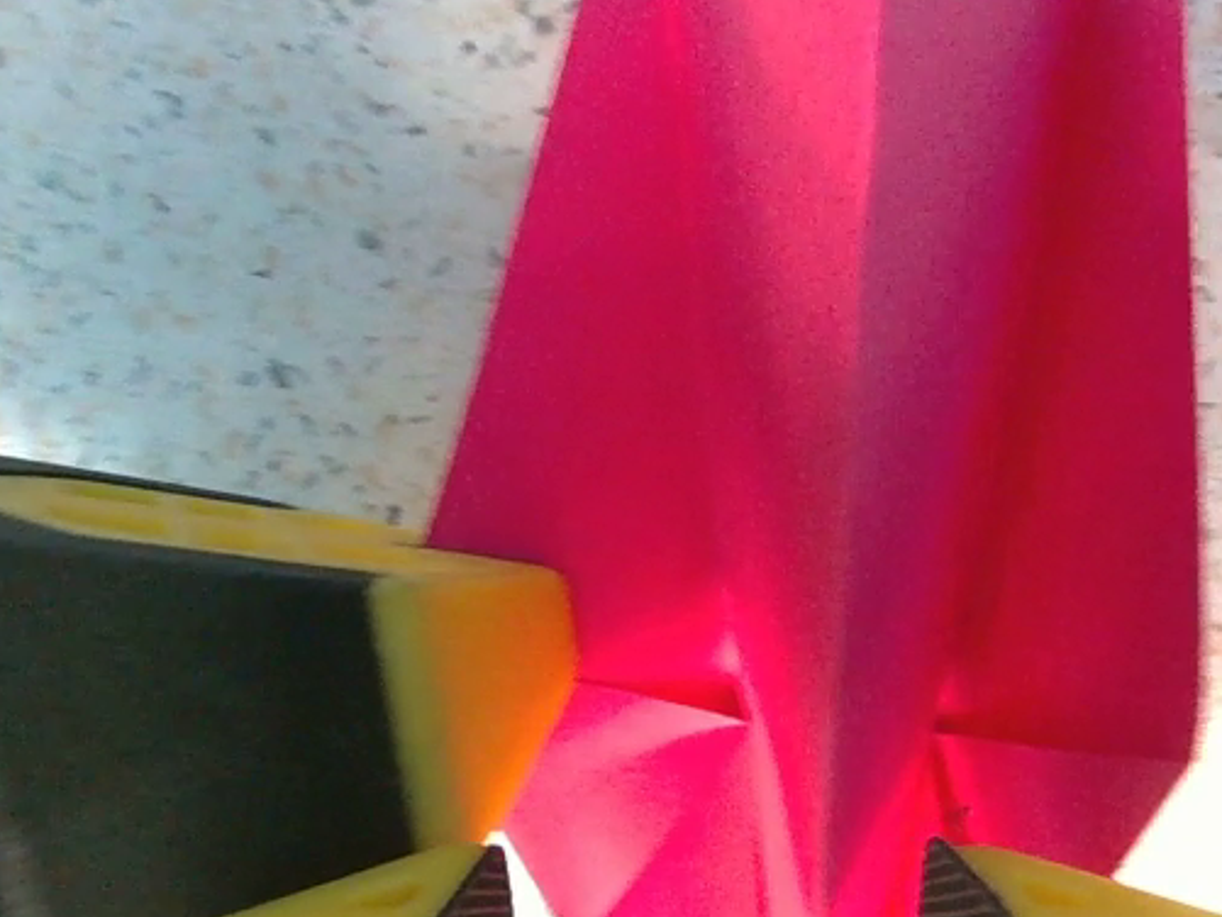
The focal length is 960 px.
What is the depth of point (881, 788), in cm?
12.5
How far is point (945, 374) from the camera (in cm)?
11.9
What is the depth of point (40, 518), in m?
0.082
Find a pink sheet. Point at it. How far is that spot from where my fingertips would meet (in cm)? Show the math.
Where the fingertips would meet: at (717, 893), depth ≈ 9.3 cm
Pink sheet: at (832, 406), depth ≈ 11.8 cm
Ahead = object depth - fingertip depth = 11.8 - 9.3 = 2.5 cm
Right of the fingertips ≈ 1.5 cm
Down from the fingertips ≈ -5.1 cm
Straight-line distance = √(ahead² + right² + down²) = √(2.5² + 1.5² + (-5.1)²) = 5.9 cm
